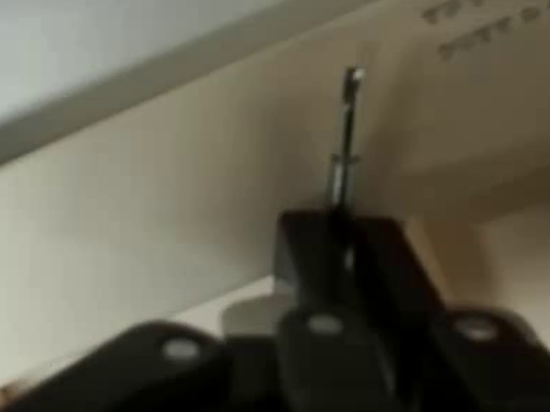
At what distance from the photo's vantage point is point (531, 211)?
0.20 meters

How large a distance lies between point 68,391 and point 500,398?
1.80 inches

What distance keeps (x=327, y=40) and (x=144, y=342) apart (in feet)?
0.23

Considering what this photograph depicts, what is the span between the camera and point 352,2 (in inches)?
7.73

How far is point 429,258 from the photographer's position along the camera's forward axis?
20.2 centimetres

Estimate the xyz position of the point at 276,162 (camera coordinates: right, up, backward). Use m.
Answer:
(0.000, 0.007, -0.174)

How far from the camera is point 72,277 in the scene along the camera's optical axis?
176mm

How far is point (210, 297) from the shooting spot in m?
0.18

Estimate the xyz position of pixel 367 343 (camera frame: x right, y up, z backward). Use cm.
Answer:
(1.1, -1.6, -12.6)

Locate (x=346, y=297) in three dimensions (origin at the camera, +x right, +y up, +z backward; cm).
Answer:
(0.9, -1.2, -14.2)

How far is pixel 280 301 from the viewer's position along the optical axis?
6.47 inches

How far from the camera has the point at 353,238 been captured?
16.5 cm

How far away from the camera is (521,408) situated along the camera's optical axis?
0.352ft

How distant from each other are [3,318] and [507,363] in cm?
9.1

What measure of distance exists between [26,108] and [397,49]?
0.07 meters

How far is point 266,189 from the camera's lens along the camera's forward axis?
0.17 metres
